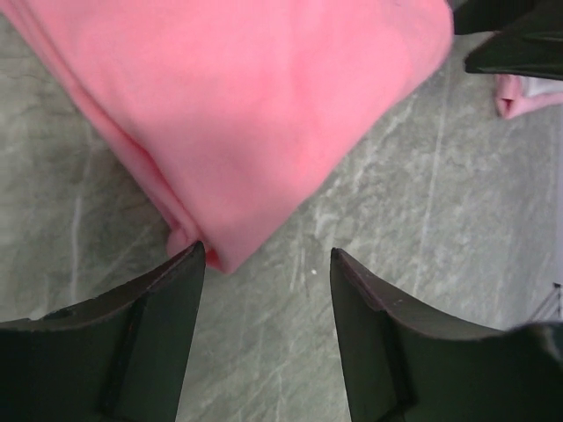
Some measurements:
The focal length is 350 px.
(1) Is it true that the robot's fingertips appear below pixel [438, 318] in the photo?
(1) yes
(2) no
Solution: 2
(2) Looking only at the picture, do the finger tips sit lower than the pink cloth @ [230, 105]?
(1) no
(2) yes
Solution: 2
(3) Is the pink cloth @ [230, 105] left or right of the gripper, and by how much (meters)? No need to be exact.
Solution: left 0.02 m
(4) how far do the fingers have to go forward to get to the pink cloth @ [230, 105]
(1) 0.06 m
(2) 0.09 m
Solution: 1
